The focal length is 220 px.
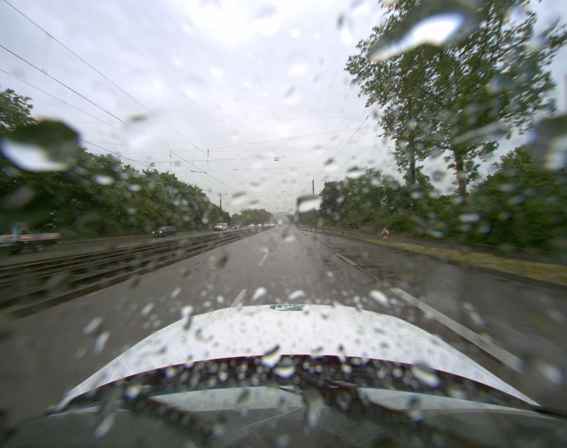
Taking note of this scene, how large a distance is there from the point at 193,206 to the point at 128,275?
53228mm

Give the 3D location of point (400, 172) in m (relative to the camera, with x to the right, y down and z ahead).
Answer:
(8.08, -3.55, 15.11)

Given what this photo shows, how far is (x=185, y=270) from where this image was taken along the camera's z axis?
741cm

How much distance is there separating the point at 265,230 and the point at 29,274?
3748 centimetres

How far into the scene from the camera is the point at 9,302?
4360mm

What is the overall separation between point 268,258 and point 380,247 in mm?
7344

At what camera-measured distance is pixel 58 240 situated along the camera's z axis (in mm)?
17805

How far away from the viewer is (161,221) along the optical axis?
41.7m

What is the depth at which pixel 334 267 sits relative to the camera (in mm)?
7563

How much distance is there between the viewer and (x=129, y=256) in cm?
1060

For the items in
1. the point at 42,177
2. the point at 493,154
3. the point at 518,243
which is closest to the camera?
the point at 518,243

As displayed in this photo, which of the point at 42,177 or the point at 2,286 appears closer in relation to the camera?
the point at 2,286

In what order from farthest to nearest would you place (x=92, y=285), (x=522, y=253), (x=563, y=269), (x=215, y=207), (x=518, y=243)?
(x=215, y=207) > (x=518, y=243) > (x=522, y=253) > (x=563, y=269) > (x=92, y=285)

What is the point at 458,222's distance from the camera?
46.5 ft

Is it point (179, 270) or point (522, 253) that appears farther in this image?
point (522, 253)

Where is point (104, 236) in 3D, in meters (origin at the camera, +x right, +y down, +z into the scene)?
(-25.91, 1.69, 31.97)

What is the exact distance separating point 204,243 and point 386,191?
23.1 meters

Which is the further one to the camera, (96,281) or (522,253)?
(522,253)

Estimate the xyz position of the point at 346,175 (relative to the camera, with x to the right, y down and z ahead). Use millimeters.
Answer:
(9786, -7326, 33757)

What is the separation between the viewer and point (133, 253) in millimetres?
12056

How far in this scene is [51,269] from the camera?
804cm

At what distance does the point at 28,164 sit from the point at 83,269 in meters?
22.5

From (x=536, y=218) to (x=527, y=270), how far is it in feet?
22.4
